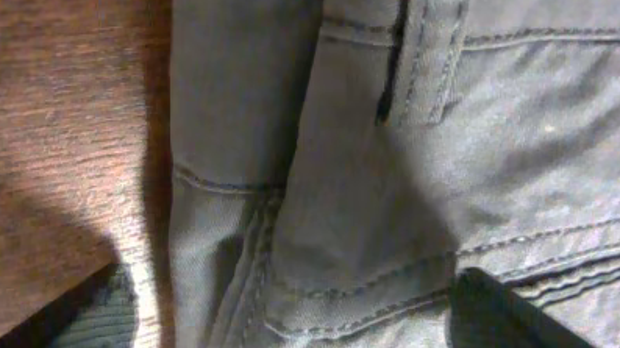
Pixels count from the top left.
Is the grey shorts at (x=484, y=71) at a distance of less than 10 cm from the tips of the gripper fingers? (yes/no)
Yes.
